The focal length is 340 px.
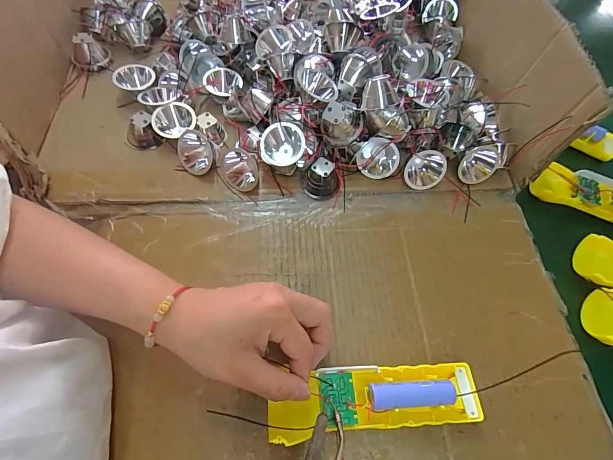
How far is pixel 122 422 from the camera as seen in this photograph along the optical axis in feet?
0.854

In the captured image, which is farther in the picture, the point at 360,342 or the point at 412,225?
the point at 412,225

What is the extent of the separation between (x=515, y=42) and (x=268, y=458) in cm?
45.0

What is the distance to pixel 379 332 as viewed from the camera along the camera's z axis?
30.0 cm

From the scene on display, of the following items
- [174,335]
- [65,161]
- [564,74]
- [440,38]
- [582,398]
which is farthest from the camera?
[440,38]

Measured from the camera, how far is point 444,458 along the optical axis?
10.00 inches

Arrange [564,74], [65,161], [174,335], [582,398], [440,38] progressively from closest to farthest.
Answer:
[174,335]
[582,398]
[564,74]
[65,161]
[440,38]

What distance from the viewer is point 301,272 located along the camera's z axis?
32.4 cm

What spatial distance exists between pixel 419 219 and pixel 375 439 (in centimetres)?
20.3

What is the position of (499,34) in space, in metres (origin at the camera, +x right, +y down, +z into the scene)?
(0.215, -0.217, 0.381)

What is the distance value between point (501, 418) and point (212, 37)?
475mm

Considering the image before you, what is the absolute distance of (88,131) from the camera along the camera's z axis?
357 millimetres

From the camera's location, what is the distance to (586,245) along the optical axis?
0.332 meters

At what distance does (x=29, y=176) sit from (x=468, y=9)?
0.517 metres

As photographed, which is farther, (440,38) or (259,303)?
(440,38)

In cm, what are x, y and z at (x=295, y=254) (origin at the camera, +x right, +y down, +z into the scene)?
(-1.1, 2.3, 33.1)

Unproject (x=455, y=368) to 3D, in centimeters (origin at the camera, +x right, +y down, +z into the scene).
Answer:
(11.9, 11.0, 27.3)

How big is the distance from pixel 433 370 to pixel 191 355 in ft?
0.602

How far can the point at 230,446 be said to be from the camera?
257mm

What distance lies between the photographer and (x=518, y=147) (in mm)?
342

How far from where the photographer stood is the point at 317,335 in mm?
259

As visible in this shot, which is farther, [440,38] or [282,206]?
[440,38]

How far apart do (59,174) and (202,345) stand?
239 millimetres
